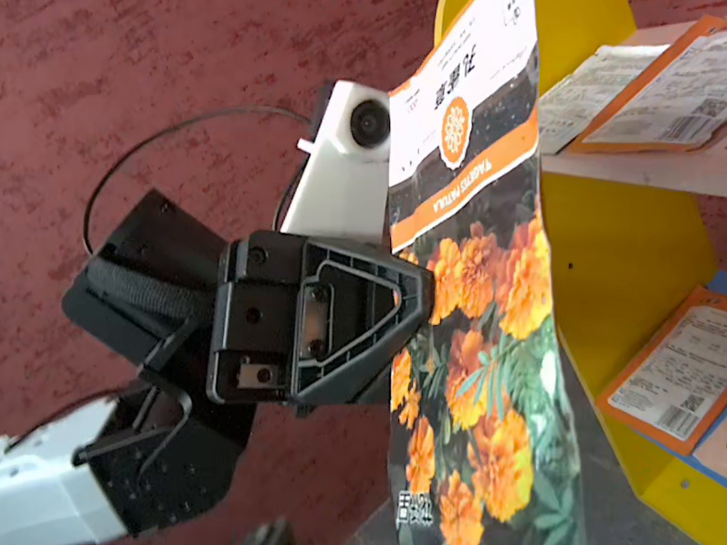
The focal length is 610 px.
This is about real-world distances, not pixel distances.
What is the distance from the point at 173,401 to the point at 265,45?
0.520m

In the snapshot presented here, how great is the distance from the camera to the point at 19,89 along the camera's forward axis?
707mm

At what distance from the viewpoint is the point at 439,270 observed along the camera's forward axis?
22.0 centimetres

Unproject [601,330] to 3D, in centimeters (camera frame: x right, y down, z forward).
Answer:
(22.8, 5.2, 55.9)

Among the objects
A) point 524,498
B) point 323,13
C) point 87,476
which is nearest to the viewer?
point 524,498

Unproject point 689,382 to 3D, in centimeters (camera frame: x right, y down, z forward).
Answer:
(29.1, 9.4, 50.9)

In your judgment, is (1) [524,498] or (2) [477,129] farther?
(2) [477,129]

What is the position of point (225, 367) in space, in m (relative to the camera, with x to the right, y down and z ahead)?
(-0.053, 0.035, 0.281)

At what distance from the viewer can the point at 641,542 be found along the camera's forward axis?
0.590 meters

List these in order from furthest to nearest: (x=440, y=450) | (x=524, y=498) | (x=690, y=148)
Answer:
1. (x=690, y=148)
2. (x=440, y=450)
3. (x=524, y=498)

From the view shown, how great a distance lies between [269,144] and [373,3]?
224mm

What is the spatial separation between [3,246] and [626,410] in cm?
63.8

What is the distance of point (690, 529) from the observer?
55.9 cm

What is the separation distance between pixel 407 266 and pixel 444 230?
2.4cm

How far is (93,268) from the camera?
35.5cm

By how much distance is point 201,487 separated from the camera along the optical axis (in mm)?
368

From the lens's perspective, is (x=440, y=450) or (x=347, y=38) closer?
(x=440, y=450)

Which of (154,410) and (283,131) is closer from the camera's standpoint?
(154,410)

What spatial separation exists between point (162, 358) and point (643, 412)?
1.273 ft

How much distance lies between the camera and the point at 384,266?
0.242 metres

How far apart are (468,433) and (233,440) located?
0.674ft

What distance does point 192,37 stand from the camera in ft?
2.460

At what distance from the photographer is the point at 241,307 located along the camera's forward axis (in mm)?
278
